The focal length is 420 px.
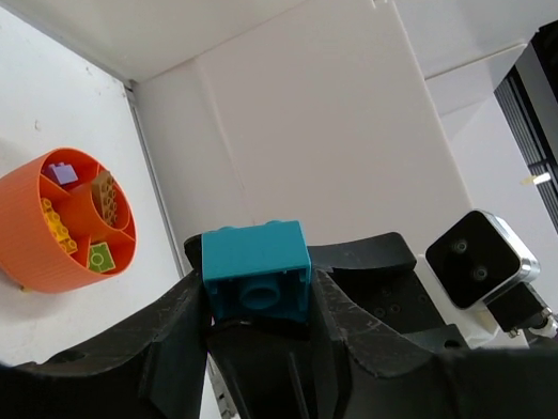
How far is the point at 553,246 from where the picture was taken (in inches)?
75.04

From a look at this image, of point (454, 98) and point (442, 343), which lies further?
point (454, 98)

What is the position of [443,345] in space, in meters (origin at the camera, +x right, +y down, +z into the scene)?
(0.072, 0.060, 0.180)

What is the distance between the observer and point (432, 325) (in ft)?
0.658

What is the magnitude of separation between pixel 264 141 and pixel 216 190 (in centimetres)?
14.2

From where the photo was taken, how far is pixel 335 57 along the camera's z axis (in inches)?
33.31

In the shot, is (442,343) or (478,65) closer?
(442,343)

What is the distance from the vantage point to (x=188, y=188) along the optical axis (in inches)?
34.90

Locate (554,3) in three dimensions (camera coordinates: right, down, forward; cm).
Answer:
(83.3, -62.2, 129.8)

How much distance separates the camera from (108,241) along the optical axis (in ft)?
1.616

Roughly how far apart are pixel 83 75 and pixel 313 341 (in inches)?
29.41

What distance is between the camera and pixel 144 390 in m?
0.069

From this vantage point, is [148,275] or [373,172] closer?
[148,275]

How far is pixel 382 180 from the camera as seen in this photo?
79.8cm

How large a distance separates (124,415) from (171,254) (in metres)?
0.751

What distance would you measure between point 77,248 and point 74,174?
0.297 feet

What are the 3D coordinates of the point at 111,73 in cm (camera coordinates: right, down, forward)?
(-33.2, -26.9, 83.6)

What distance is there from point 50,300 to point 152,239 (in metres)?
0.272

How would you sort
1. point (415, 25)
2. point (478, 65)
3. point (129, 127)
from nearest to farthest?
point (129, 127) → point (415, 25) → point (478, 65)

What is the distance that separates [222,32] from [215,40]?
2.5 cm

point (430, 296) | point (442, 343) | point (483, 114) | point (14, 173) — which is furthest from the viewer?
point (483, 114)

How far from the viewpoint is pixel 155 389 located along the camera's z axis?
2.91 inches

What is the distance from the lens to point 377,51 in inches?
32.61
